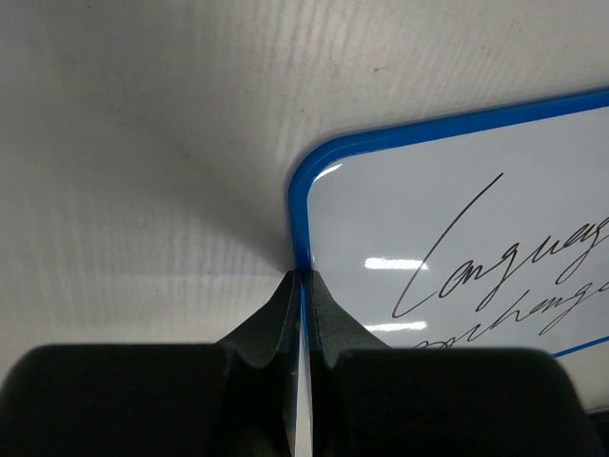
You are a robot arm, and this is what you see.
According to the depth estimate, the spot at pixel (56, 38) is 3.4 in from the camera.
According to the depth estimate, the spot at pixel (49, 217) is 4.4 in from the camera.
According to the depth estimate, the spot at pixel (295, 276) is 5.3 in from the camera.
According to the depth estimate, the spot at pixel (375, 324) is 7.5 in from the camera.
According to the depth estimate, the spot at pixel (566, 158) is 5.9 in from the camera.
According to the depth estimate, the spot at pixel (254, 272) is 5.7 in from the camera.
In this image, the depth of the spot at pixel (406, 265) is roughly 6.6 in.
